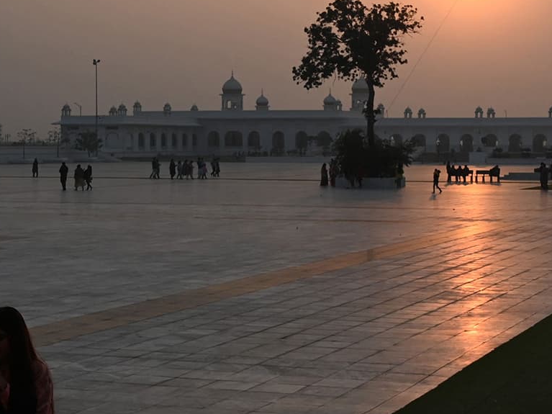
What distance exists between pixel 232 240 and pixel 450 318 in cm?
1127

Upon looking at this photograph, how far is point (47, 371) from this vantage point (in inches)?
197

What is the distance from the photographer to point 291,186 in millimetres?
53223

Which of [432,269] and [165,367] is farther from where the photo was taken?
[432,269]

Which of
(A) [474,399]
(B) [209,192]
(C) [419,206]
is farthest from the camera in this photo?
(B) [209,192]

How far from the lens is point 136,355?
1206 centimetres

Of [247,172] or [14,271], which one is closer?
[14,271]

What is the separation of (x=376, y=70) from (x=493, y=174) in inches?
420

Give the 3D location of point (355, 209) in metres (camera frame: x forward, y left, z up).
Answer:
(35.93, -2.48, -0.07)

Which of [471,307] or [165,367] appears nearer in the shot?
[165,367]

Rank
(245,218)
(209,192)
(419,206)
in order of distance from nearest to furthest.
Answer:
1. (245,218)
2. (419,206)
3. (209,192)

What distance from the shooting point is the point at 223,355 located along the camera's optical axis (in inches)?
472

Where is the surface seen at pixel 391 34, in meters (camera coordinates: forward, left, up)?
(52.62, -5.29, 7.92)

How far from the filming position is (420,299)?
1580 cm

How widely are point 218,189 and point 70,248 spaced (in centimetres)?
2719

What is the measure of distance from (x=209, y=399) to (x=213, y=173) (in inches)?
2173

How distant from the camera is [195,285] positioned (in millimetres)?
17446

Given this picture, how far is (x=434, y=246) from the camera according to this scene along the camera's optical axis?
23.4 meters

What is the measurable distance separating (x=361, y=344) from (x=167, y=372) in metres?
2.34

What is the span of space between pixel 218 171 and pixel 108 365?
54085 millimetres

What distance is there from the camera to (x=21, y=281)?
59.4 feet

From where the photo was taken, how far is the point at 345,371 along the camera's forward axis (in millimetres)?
11070

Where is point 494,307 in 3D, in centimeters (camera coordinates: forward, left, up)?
(1512, -288, -133)
